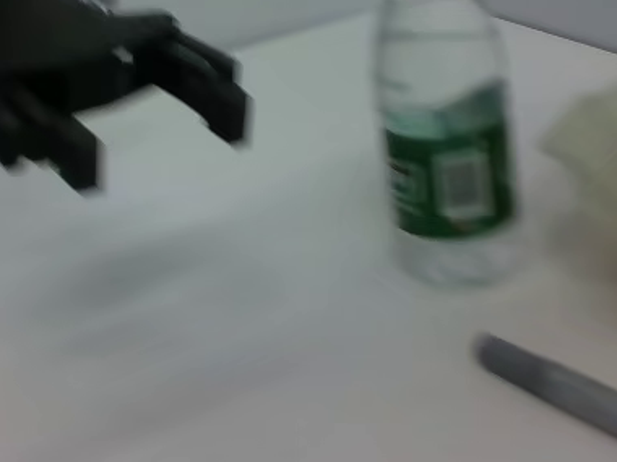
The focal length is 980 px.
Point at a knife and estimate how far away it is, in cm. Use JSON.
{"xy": [595, 402], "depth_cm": 35.8}
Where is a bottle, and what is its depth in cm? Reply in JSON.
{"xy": [444, 136], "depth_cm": 43.4}
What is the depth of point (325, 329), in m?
0.453
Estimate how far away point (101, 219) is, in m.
0.613
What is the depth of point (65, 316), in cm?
50.9
